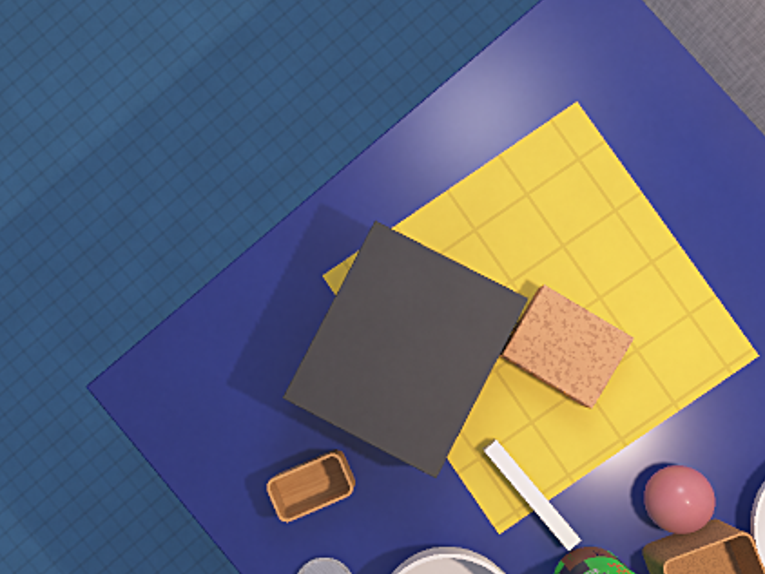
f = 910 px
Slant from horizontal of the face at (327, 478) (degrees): 0
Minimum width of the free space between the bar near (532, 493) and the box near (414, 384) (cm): 3
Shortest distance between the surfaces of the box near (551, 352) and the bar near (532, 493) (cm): 6
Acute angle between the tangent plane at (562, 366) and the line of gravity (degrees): 90
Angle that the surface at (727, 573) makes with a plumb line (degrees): 89
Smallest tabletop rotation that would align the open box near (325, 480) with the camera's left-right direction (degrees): 23
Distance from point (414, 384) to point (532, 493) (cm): 15
